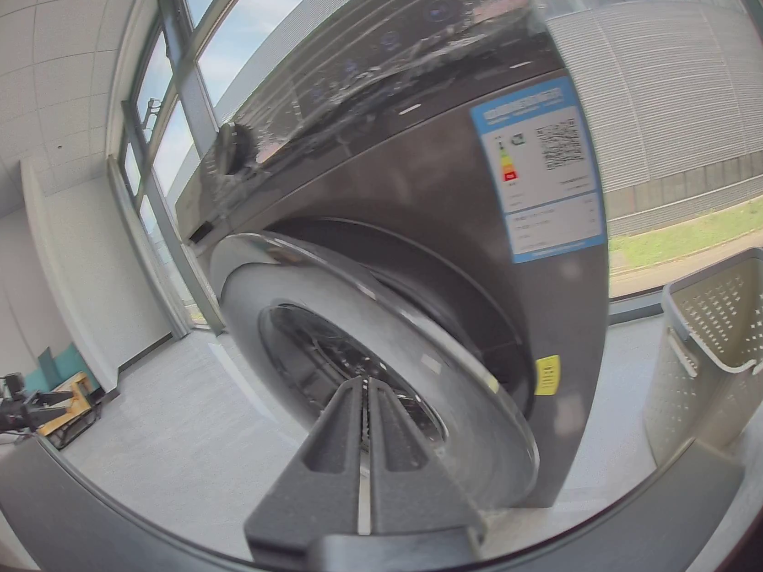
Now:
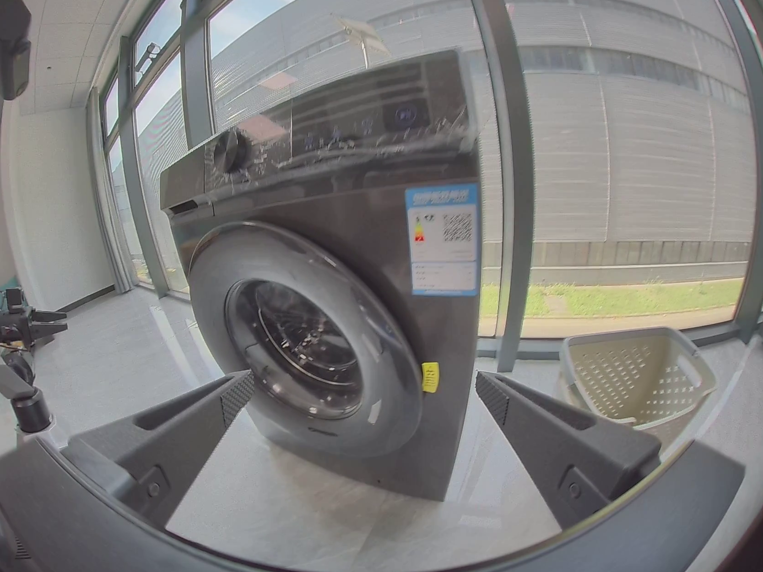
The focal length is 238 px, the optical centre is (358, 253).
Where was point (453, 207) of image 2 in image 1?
[547, 115]
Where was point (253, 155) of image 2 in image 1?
[255, 141]
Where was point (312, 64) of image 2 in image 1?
hidden
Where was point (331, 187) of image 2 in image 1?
[364, 141]
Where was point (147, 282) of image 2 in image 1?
[202, 323]
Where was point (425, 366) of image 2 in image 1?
[541, 363]
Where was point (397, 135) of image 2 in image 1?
[436, 37]
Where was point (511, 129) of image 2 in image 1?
hidden
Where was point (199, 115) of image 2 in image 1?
hidden
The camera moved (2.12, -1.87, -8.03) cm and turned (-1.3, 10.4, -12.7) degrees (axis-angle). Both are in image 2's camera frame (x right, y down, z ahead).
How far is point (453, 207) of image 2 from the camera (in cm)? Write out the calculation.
In image 1: (547, 115)
Lens distortion: too large to triangulate
Depth by eye ≈ 20.5 cm
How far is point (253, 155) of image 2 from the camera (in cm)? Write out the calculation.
In image 1: (255, 141)
Lens distortion: too large to triangulate
Depth by eye ≈ 27.2 cm
